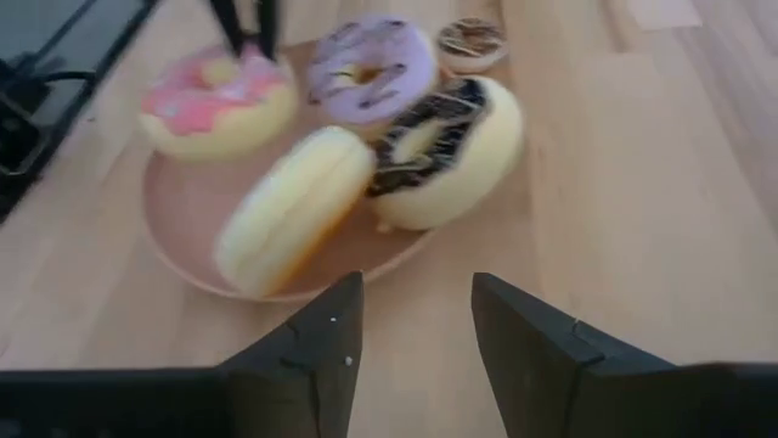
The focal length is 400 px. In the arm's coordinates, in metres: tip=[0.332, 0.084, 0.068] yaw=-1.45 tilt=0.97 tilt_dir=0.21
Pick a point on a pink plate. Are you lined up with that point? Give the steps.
Pink plate: pixel (182, 213)
Going straight down, the gripper lands at: (436, 368)
Gap right in the image: about -0.138 m
Gap up in the image: about 0.087 m
Image right, in the arm's axes = (cos(yaw), sin(yaw)) = (cos(-1.45), sin(-1.45)) = (0.121, -0.993)
Image up, in the arm's axes = (-sin(yaw), cos(yaw)) = (0.993, 0.121)
Move = gap right * image right + gap up * image up = -0.138 * (0.121, -0.993) + 0.087 * (0.993, 0.121) = (0.070, 0.148) m
Goal = tip + move = (0.332, 0.084) + (0.070, 0.148) = (0.402, 0.232) m
Distance to move = sqrt(0.070^2 + 0.148^2) = 0.164 m
Lined up (within 0.02 m)? 0.164 >= 0.02, so no
